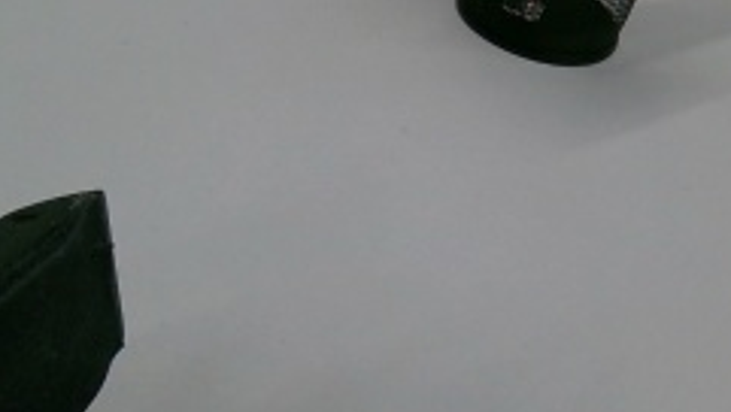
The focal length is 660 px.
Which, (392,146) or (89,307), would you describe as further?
(392,146)

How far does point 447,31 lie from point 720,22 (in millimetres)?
178

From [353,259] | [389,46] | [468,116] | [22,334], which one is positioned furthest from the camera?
[389,46]

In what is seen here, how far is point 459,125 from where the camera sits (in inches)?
10.12

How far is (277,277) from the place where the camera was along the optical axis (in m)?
0.191

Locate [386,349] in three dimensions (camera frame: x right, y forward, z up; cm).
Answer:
(0.6, 17.9, -3.9)

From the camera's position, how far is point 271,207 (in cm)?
21.0

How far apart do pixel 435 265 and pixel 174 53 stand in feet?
0.446

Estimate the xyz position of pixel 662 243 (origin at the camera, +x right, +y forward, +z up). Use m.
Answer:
(0.105, 0.227, -0.013)

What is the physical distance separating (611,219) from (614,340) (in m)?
0.055

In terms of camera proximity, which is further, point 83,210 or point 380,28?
point 380,28

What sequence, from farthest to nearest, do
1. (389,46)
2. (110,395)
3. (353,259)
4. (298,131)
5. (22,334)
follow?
(389,46), (298,131), (353,259), (110,395), (22,334)

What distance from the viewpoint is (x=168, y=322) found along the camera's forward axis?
0.174 metres

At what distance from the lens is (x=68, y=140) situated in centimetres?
21.6

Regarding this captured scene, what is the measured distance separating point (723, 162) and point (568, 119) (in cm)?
6.8

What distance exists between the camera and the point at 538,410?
173 mm

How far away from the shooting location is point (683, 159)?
26.6cm

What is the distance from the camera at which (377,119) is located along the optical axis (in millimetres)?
251

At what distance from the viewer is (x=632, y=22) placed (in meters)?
0.348

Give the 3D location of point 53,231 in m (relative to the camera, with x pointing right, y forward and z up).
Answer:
(-0.038, 0.081, -0.003)

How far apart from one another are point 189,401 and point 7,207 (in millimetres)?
84

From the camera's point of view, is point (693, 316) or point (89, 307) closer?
point (89, 307)

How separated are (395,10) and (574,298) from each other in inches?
6.79
